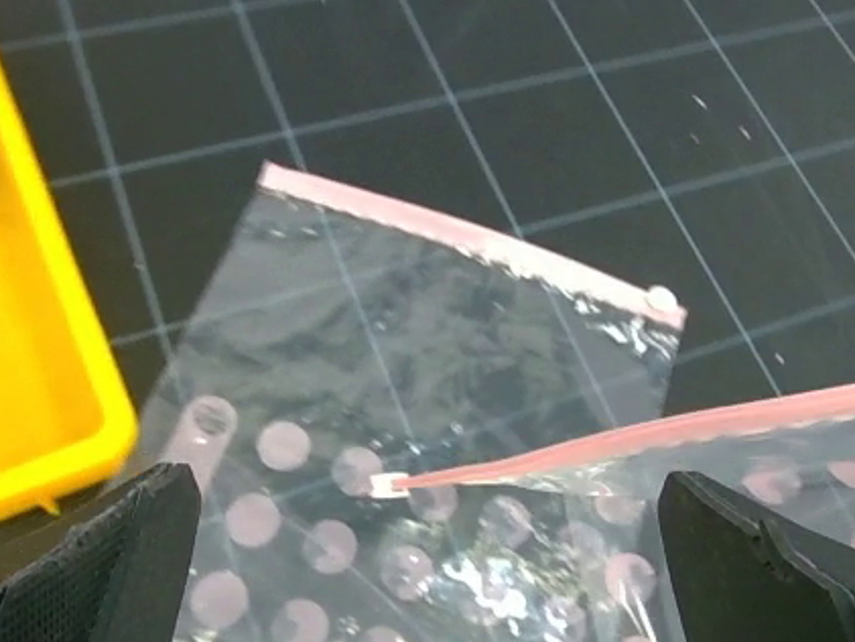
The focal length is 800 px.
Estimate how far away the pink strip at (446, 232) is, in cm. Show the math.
Physical span ≈ 26.2 cm
Opposite edges: (264, 170), (684, 314)
Span in the image = sqrt((684 - 264)^2 + (314 - 170)^2) = 444 px
Depth = focal length * physical span / span in the image = 800 * 26.2 / 444 = 47.2 cm
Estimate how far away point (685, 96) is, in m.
0.55
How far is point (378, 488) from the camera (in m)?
0.40
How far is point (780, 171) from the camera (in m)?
0.53
